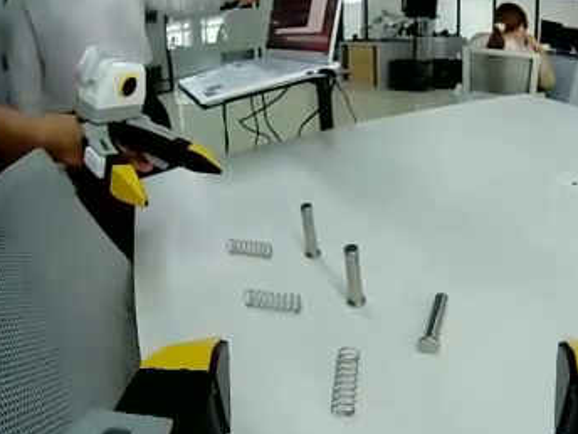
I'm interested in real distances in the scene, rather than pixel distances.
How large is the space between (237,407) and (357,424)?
8.4cm

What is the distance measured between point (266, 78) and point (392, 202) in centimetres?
32.0

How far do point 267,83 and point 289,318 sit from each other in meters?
0.414

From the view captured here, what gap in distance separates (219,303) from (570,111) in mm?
1055

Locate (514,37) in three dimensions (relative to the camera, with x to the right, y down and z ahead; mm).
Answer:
(1231, -1029, 1528)

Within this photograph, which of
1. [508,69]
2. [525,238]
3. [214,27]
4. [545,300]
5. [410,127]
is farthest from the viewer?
[214,27]

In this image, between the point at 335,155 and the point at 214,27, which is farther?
the point at 214,27

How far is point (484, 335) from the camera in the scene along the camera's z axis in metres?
0.237

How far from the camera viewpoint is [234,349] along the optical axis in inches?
10.97

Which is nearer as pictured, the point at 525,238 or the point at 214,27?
the point at 525,238

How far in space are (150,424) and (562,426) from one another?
0.475 feet

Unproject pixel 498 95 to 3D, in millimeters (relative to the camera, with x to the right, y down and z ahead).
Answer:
(1200, -721, 1732)

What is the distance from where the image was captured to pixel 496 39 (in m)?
1.582

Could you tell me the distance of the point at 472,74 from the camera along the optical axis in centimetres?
177.1

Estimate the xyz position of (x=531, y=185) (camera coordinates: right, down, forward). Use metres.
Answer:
(0.348, -0.042, 0.427)

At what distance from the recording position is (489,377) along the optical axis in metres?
0.204

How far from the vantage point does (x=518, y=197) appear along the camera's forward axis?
40.7cm

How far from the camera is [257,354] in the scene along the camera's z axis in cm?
27.0

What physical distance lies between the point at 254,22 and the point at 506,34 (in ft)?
14.527

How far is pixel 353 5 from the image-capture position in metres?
5.249

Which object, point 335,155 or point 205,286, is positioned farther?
point 335,155

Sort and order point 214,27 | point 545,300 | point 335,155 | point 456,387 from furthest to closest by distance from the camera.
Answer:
point 214,27
point 335,155
point 545,300
point 456,387

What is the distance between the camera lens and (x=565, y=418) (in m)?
0.086
